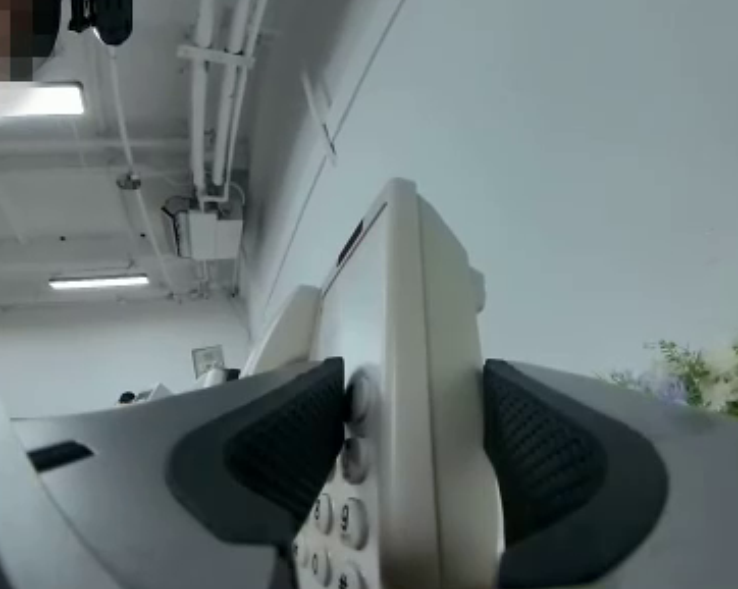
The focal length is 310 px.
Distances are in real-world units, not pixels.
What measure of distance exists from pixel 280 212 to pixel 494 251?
1.95 m

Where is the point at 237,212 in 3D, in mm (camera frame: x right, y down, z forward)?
(-1348, -772, 2970)

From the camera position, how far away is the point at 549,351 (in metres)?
0.56

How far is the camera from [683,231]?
30.2cm

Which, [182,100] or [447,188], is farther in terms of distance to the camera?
[182,100]

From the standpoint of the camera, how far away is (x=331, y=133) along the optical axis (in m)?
1.27

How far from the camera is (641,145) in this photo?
318mm

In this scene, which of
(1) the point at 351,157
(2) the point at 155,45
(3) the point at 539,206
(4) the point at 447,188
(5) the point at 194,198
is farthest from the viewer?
(5) the point at 194,198

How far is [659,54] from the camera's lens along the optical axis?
23.8 cm

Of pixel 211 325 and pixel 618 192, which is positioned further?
pixel 211 325

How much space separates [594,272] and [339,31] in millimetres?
1470

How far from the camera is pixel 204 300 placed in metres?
4.91

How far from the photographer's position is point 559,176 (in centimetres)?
45.3

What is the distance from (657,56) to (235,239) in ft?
11.75

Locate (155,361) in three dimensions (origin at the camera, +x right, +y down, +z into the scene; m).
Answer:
(-3.160, 1.128, 4.342)

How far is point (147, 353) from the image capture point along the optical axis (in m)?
4.33

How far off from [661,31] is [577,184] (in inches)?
11.33

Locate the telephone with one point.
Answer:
[406, 459]
